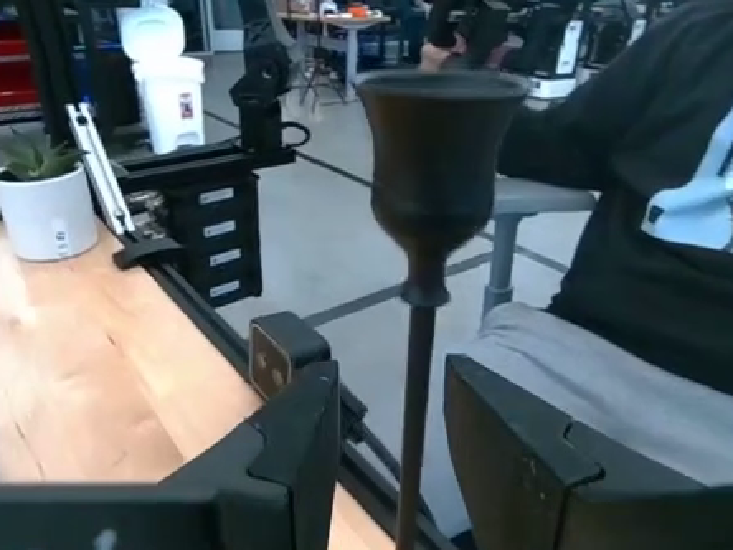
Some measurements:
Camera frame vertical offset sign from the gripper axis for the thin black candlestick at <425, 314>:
Up
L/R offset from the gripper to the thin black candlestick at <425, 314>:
0.6 centimetres to the right
